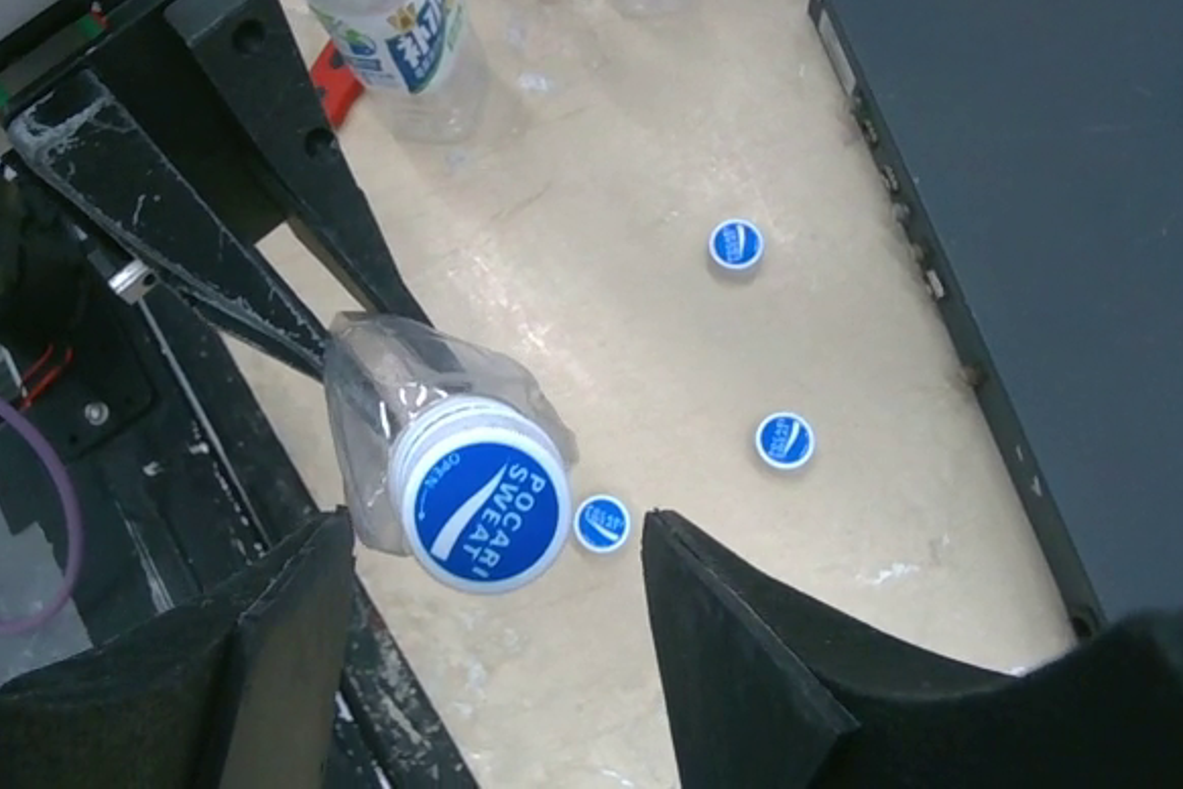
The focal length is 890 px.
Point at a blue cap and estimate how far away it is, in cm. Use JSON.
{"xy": [600, 519], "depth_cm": 46.0}
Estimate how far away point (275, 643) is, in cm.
9.0
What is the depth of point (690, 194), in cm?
51.5
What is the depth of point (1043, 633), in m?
0.419
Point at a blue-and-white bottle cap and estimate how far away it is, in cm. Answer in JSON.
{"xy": [474, 462], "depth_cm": 14.9}
